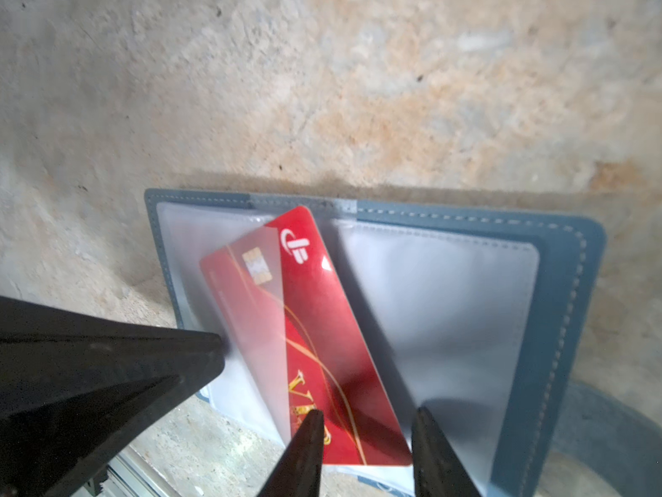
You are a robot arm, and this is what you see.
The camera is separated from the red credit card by 4 inches.
